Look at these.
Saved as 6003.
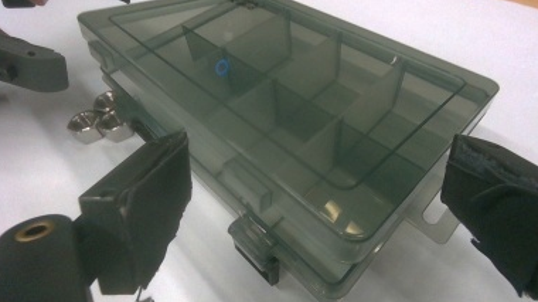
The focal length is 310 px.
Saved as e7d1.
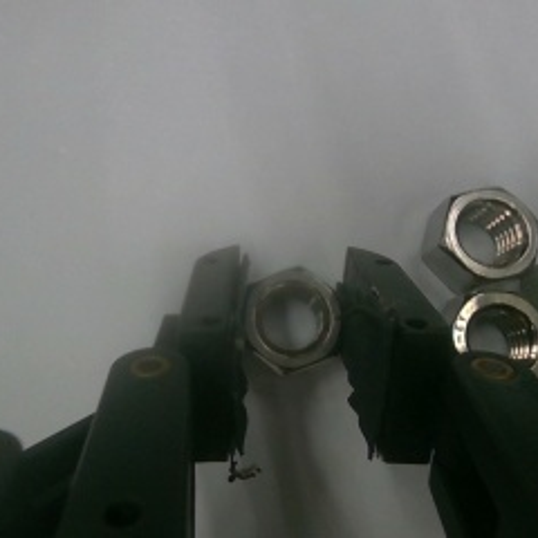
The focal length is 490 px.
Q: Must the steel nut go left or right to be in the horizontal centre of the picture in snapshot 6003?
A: right
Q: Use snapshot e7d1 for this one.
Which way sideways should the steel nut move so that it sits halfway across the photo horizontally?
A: left
